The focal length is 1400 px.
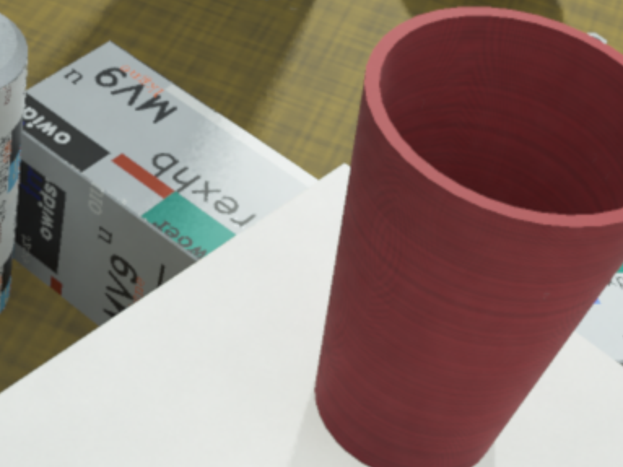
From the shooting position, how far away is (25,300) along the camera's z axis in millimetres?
572

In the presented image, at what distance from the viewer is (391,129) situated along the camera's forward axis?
10.92 inches

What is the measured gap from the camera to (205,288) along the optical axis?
1.225 feet

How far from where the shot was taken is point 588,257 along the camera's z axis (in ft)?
0.914
